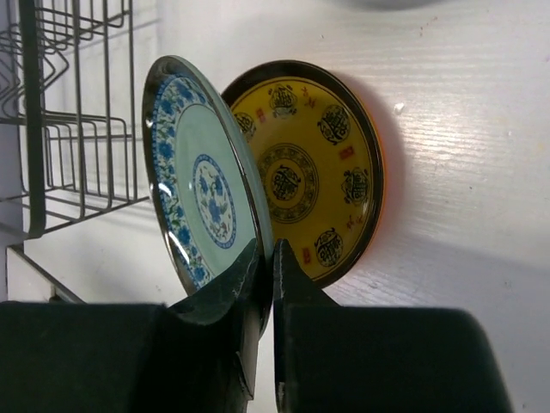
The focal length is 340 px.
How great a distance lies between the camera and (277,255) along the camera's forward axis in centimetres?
12.0

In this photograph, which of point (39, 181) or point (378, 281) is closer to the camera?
point (378, 281)

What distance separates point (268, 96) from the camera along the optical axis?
0.747 ft

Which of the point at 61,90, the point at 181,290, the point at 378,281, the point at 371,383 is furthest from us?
the point at 61,90

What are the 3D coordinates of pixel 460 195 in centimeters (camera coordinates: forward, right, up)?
(17.6, 9.3, 0.4)

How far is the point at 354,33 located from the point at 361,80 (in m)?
0.029

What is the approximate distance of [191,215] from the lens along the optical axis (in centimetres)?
21.5

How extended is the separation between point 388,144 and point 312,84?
5.8 centimetres

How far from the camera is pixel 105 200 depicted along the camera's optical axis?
39.9cm

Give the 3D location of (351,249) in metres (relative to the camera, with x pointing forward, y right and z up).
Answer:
(0.194, 0.039, -0.026)

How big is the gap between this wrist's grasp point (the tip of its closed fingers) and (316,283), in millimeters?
73

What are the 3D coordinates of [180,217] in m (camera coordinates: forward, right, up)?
(0.225, -0.068, -0.009)

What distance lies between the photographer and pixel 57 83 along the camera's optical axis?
17.70 inches

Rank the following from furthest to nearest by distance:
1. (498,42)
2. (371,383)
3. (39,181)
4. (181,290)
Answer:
(181,290) > (39,181) > (498,42) > (371,383)

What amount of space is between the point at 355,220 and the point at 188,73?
0.118m

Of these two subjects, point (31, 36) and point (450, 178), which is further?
point (31, 36)

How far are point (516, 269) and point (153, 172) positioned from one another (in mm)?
219

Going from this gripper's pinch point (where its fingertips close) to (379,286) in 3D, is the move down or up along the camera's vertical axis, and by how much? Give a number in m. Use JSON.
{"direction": "down", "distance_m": 0.031}

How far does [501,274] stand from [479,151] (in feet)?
0.206

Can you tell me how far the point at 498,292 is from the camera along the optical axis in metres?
0.169

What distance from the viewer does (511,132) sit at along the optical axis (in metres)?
0.160

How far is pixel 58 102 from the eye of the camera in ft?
1.484

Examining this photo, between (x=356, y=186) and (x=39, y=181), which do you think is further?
(x=39, y=181)

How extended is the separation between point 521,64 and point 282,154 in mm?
138

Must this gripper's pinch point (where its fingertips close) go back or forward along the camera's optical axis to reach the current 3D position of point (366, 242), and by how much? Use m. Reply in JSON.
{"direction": "forward", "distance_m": 0.037}

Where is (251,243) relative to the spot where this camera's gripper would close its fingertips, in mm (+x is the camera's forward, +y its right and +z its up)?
(-13, -7, 3)

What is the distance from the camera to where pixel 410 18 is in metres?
0.183
